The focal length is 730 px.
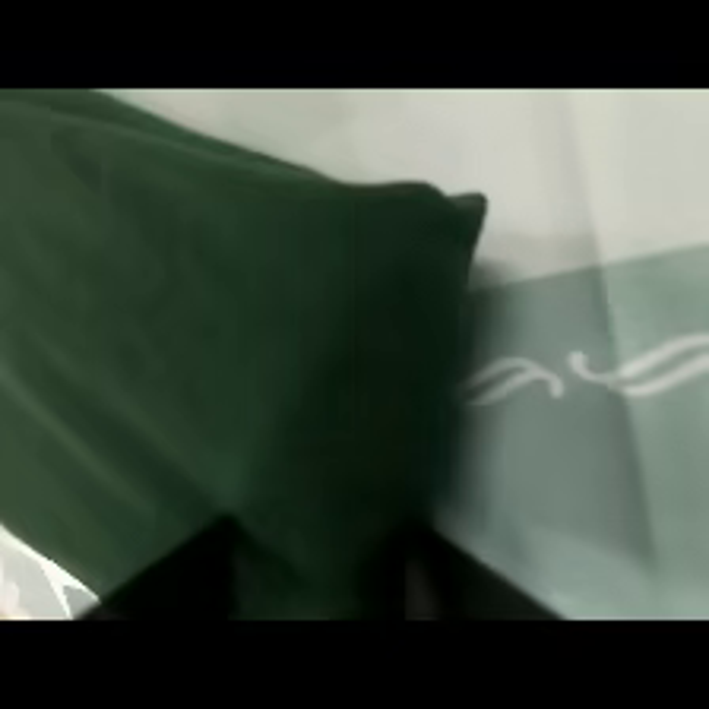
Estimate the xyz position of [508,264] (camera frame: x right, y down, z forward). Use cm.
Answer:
(3.9, -2.5, 14.2)

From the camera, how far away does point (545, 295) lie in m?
0.138

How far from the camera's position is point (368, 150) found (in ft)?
0.518

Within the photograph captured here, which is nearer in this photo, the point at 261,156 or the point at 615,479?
the point at 615,479

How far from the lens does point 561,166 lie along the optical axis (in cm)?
12.9

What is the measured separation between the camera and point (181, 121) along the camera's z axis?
0.200 metres

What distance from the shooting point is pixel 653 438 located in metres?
0.130

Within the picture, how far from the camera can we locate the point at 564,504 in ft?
0.483

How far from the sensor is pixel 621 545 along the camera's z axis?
14.0cm

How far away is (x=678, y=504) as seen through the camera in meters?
0.130

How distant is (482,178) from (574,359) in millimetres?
39

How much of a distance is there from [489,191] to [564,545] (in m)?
0.073

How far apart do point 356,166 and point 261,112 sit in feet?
0.106

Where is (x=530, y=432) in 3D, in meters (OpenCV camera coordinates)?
(0.045, 0.008, 0.148)

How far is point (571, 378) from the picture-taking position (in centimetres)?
13.9

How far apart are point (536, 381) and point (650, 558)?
3.9 cm

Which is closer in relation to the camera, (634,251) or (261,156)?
(634,251)

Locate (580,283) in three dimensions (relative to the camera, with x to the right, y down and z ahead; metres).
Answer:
(0.050, -0.020, 0.133)
